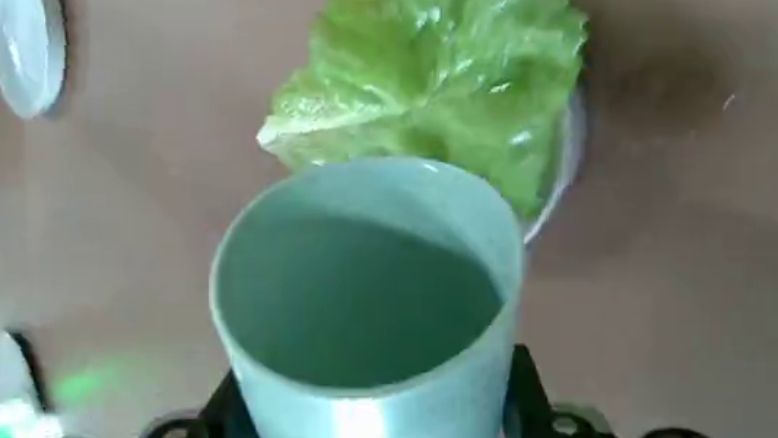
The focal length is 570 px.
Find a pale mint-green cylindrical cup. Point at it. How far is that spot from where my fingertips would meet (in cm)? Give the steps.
Where the fingertips would meet: pixel (389, 362), depth ≈ 15.6 cm
Pale mint-green cylindrical cup: pixel (368, 275), depth ≈ 15.4 cm
Forward = object depth - fingertip depth = 15.4 - 15.6 = -0.2 cm
Right of the fingertips ≈ -0.6 cm
Down from the fingertips ≈ -2.5 cm
Distance = √(forward² + right² + down²) = √((-0.2)² + (-0.6)² + (-2.5)²) = 2.6 cm
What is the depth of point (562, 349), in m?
0.267
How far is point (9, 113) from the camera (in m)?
0.690
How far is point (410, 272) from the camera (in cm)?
15.1
